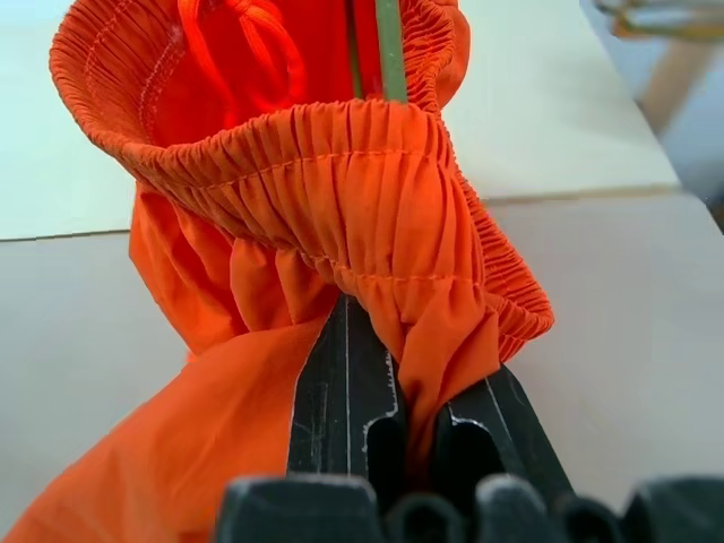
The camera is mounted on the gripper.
Q: distance from camera to the point at x=502, y=413?
(a) 5.9 centimetres (b) 2.9 centimetres
A: a
Q: distance from camera to the point at x=260, y=251?
(a) 10.2 centimetres (b) 6.8 centimetres (c) 4.5 centimetres (d) 15.4 centimetres
A: a
Q: distance from camera to the point at x=268, y=493?
(a) 3.2 centimetres (b) 5.0 centimetres
A: b
